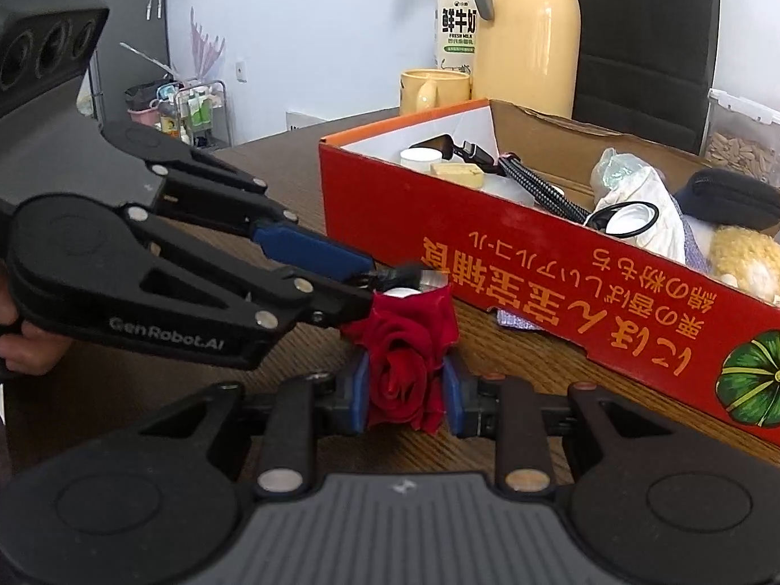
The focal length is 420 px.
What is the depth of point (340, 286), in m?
0.151
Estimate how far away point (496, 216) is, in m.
0.194
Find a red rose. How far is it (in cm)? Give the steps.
Location: (406, 338)
Edges: (396, 297), (410, 425)
Size in the image = √((410 - 396)² + (425 - 297)²) = 129 px
Physical size ≈ 4.6 cm
Depth = focal length · physical size / size in the image = 420 · 4.6 / 129 = 15.0 cm
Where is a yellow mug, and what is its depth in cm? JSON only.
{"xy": [422, 90], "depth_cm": 48.2}
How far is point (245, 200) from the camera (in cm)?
17.2
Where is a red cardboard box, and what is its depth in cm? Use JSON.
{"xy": [671, 307], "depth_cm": 15.3}
